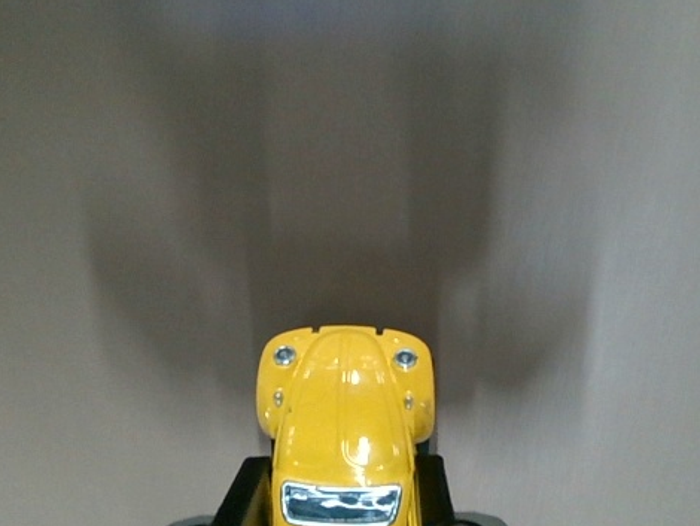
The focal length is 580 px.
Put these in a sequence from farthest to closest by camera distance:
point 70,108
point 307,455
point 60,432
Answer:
point 60,432 → point 70,108 → point 307,455

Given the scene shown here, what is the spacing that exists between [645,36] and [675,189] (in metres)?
0.038

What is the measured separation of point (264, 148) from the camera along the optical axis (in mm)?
155

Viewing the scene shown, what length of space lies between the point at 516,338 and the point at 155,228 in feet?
0.345

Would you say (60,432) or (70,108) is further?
(60,432)

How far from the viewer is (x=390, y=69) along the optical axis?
5.73 inches

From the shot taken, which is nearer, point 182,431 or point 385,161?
point 385,161

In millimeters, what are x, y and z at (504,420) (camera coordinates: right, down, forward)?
(44, 45, 163)

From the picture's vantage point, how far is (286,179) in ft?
0.513

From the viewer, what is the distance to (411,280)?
0.158 metres

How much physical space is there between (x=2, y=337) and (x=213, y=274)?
0.072 meters

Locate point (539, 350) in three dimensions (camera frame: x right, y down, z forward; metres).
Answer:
(0.053, 0.024, 0.156)

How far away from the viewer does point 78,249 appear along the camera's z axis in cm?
17.0

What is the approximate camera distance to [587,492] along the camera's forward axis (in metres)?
0.163

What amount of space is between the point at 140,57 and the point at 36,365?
0.099 metres

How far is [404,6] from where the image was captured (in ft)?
0.464

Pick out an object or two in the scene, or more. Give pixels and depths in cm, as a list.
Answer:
- yellow beetle car (341, 488): 13.5 cm

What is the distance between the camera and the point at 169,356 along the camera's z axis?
0.570ft
